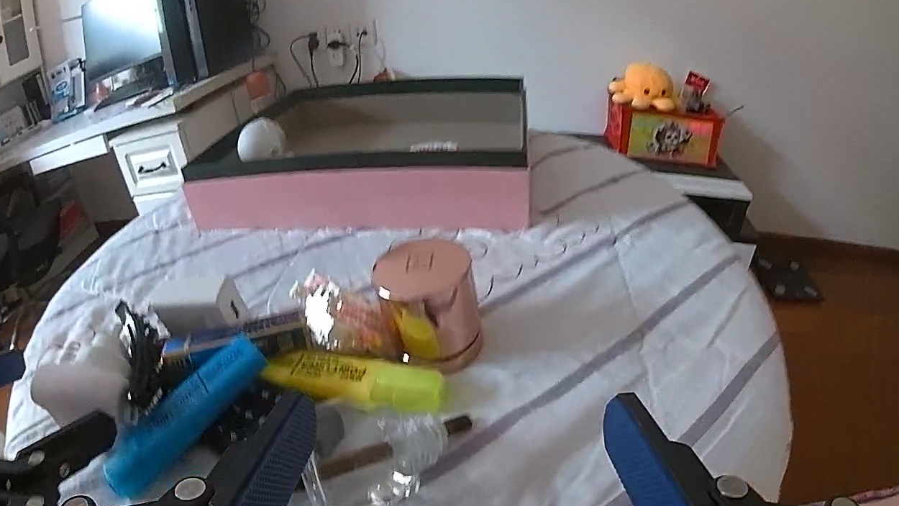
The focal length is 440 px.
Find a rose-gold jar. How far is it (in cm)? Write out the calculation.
Location: (423, 281)
Edge pixels: (383, 313), (476, 299)
Size in the image = √((476 − 383)² + (313 − 299)²) = 94 px
Physical size ≈ 4.1 cm
Distance = focal length × physical size ÷ size in the image = 440 × 4.1 ÷ 94 = 19.2 cm
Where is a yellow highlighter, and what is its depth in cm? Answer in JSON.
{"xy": [376, 382], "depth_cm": 18.6}
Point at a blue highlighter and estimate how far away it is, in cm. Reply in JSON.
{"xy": [148, 448], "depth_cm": 14.8}
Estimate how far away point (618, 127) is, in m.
1.136
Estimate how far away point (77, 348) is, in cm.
21.6
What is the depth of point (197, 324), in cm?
21.2
